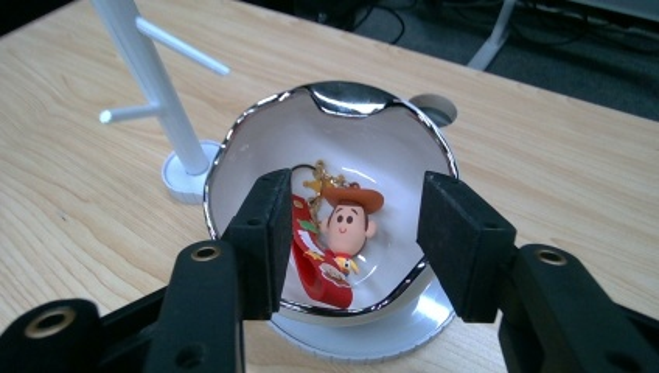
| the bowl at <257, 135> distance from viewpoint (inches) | 8 |
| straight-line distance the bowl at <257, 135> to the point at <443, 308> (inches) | 6 |
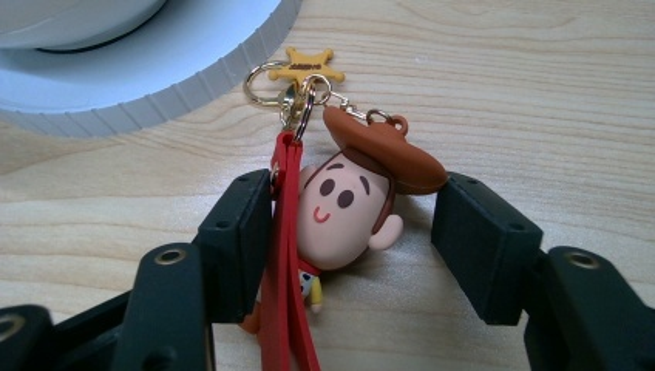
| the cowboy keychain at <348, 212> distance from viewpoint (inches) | 3 |
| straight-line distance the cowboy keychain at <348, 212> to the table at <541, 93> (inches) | 4 |
